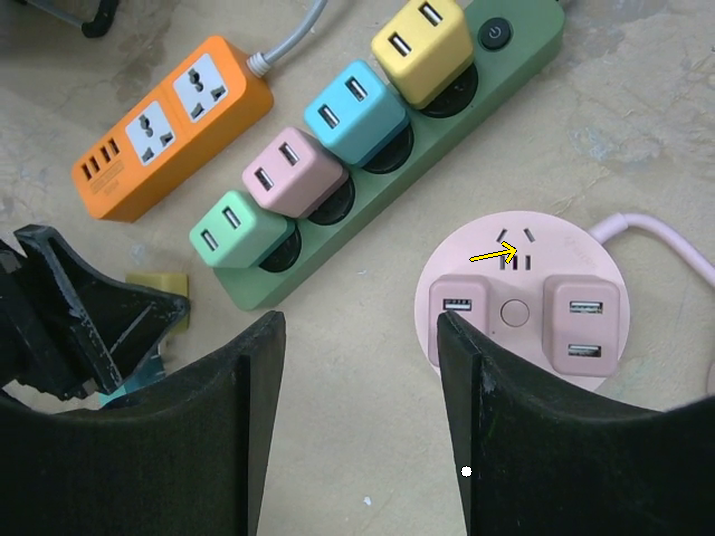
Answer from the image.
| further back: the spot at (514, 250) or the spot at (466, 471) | The spot at (514, 250) |
